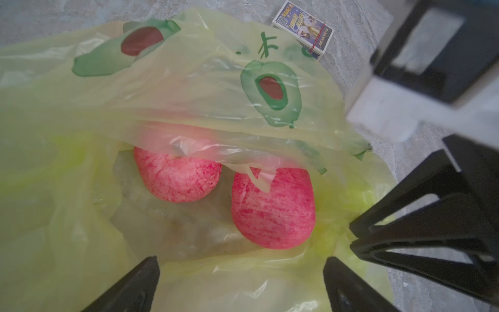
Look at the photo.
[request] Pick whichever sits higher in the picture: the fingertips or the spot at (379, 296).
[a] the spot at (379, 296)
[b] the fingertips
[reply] [b]
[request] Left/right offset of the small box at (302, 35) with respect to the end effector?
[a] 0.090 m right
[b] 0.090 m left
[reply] [a]
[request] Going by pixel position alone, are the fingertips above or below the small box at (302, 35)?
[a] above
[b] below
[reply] [b]
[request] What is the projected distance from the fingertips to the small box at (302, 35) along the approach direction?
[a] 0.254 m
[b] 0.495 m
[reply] [a]
